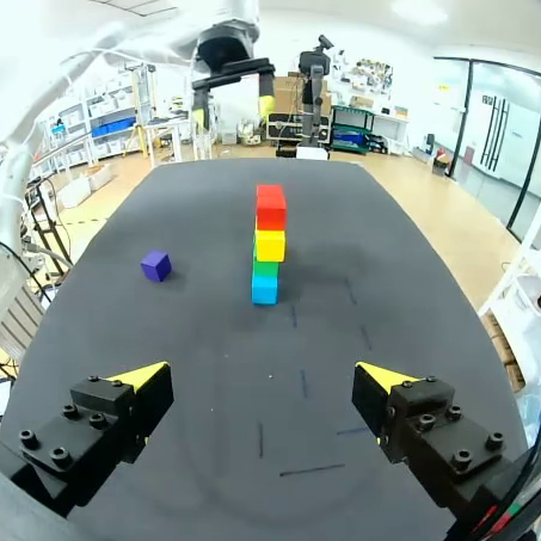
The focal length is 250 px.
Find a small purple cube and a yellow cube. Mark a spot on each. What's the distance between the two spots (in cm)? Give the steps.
Small purple cube: at (157, 263), depth ~ 31.9 cm
Yellow cube: at (270, 241), depth ~ 26.6 cm
Gap across the image ~ 15.6 cm
Depth gap = 31.9 - 26.6 = 5.3 cm
Distance = sqrt(gap across the image**2 + depth gap**2) = sqrt(15.6**2 + 5.3**2) = 16.5 cm
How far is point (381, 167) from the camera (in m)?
3.217
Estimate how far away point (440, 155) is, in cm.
335.7
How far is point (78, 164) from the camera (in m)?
3.644
